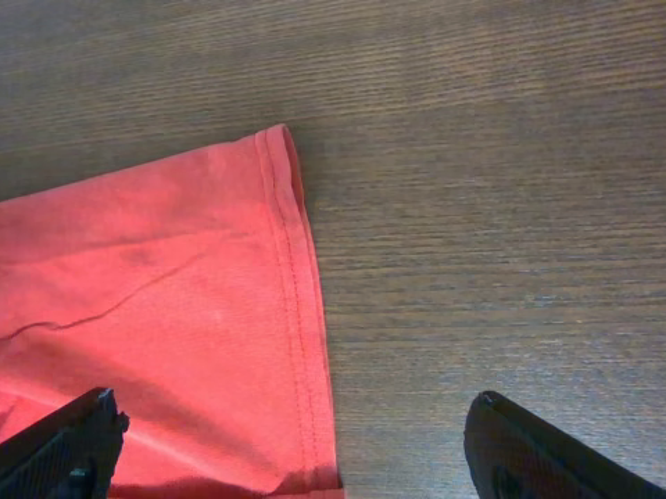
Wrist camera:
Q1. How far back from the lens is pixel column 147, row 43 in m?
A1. 0.228

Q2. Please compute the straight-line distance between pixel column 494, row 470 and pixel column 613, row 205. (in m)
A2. 0.156

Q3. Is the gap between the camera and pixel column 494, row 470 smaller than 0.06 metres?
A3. no

